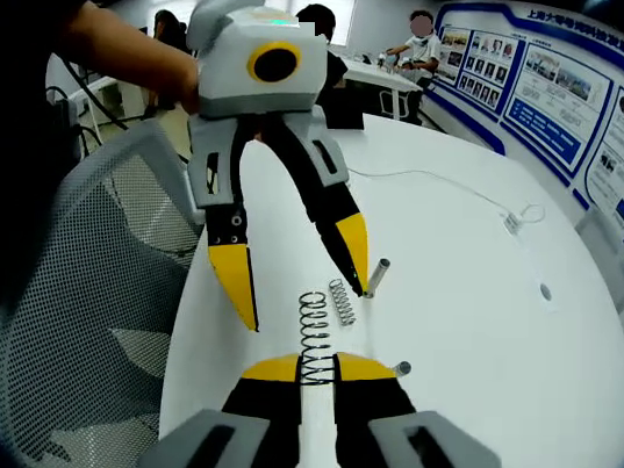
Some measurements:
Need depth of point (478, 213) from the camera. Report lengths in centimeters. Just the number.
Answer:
43.2
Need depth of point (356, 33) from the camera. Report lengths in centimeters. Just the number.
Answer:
322.0
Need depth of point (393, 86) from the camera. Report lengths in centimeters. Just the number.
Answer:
179.7
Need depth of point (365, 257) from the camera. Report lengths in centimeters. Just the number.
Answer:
14.5
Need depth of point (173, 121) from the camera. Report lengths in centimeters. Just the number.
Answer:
246.1
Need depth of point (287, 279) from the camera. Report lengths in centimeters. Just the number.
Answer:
27.4
